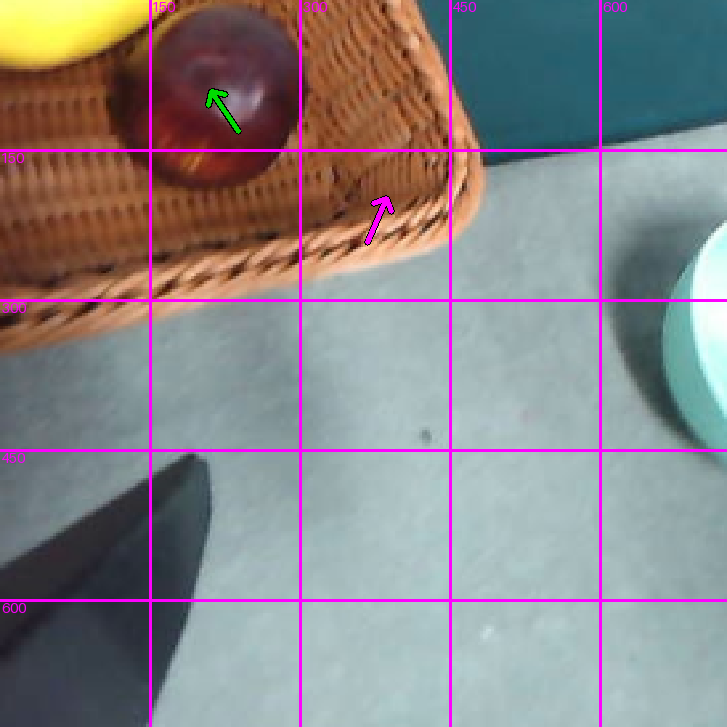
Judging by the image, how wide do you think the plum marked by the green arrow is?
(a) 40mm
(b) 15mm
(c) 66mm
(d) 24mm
(c) 66mm
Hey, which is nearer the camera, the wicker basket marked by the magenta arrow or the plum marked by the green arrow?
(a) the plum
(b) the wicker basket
(a) the plum
